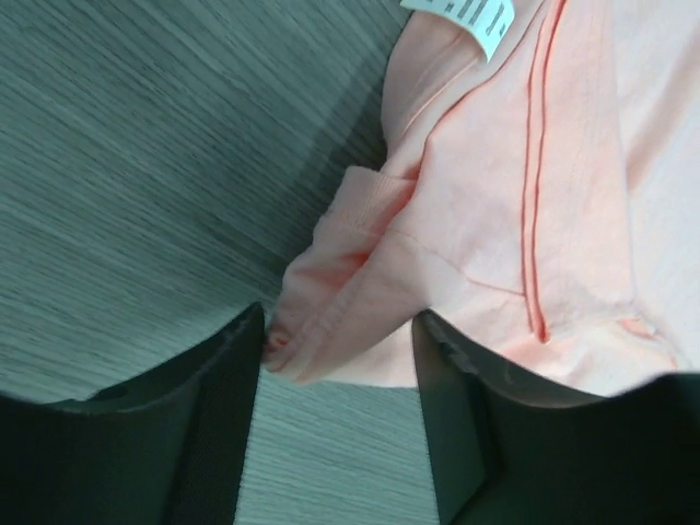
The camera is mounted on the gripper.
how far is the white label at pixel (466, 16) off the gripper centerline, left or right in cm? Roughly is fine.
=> 4 cm to the right
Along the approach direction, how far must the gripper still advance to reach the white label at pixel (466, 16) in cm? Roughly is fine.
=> ~6 cm
